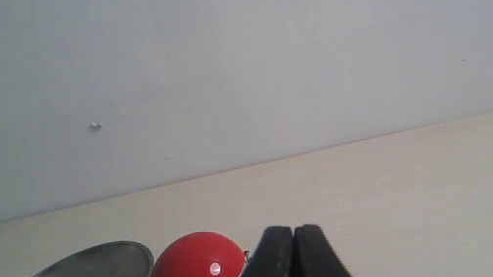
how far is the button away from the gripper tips Approx. 334 millimeters.
